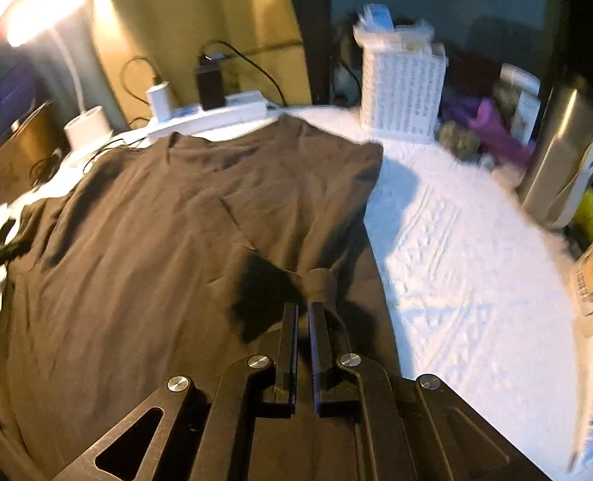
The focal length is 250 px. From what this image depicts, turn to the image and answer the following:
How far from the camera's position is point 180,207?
21.7cm

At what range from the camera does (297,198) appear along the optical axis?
0.686 feet

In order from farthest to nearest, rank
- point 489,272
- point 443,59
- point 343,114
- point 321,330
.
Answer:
point 343,114
point 443,59
point 489,272
point 321,330

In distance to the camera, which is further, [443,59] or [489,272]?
[443,59]

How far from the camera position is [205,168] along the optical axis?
10.00 inches

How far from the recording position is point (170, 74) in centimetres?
30.3

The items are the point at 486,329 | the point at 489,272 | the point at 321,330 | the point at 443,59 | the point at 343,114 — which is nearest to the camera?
the point at 321,330

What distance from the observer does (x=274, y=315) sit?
134 mm

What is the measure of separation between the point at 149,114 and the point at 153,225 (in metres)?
0.303

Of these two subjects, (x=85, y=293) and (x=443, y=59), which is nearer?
(x=85, y=293)

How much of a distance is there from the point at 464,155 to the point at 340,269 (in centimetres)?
22.3

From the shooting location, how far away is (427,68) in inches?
8.16

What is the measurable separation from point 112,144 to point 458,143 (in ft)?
1.767

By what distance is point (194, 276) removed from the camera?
16.9 centimetres

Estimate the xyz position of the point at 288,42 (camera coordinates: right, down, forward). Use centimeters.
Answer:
(-1.3, -27.1, 27.0)

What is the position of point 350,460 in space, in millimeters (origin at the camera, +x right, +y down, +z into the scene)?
(27, 110, 89)

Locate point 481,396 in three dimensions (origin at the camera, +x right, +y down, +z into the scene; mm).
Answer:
(112, 95, 101)

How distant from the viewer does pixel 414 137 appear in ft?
0.916

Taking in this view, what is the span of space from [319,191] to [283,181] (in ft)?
0.121

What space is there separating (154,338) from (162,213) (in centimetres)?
12.1

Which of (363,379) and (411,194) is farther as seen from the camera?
(411,194)

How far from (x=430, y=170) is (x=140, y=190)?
12.53 inches

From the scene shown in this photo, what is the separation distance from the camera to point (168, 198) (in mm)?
227
